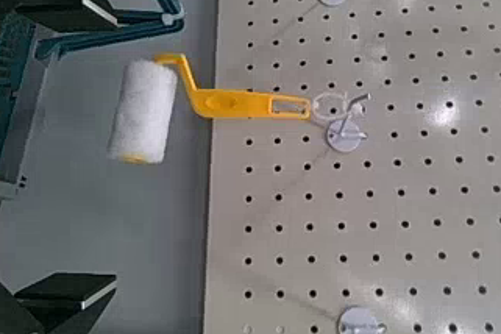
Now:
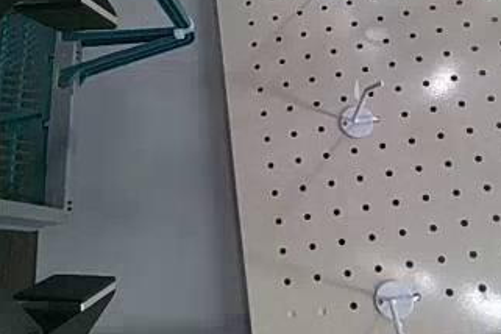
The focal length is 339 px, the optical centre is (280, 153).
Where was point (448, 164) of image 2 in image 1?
[433, 192]
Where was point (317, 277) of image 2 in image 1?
[280, 293]
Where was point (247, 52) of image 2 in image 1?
[241, 51]
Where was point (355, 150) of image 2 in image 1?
[338, 165]
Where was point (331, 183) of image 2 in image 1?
[309, 196]
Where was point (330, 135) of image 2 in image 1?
[314, 146]
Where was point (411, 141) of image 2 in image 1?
[397, 163]
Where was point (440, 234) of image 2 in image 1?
[415, 265]
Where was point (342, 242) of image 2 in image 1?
[312, 260]
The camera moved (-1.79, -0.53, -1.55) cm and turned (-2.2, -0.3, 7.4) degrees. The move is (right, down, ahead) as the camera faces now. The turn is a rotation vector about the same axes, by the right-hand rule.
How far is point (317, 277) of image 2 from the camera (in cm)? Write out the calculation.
Match in image 1: (280, 293)
Lens distortion: small
With the camera's turn undone = (280, 293) rotated by (2.2, 0.3, -7.4) degrees = (299, 277)
Parallax in x = 299 − 317 = -18 px
Pixels from centre = 299 − 280 = 19 px
Depth = (focal length × move right − pixels from centre × move ahead) ÷ parallax = (339 × (-1.79) − 19 × (-1.55)) ÷ (-18) = (-606.81 − (-29.45)) ÷ (-18) = -577.36 ÷ (-18) = 32.1 cm
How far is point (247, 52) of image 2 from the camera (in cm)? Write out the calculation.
Match in image 1: (241, 51)
Lens distortion: small
With the camera's turn undone = (241, 51) rotated by (2.2, 0.3, -7.4) degrees = (229, 43)
Parallax in x = 229 − 247 = -18 px
Pixels from centre = 229 − 280 = -51 px
Depth = (focal length × move right − pixels from centre × move ahead) ÷ parallax = (339 × (-1.79) − (-51) × (-1.55)) ÷ (-18) = (-606.81 − 79.05) ÷ (-18) = -685.86 ÷ (-18) = 38.1 cm
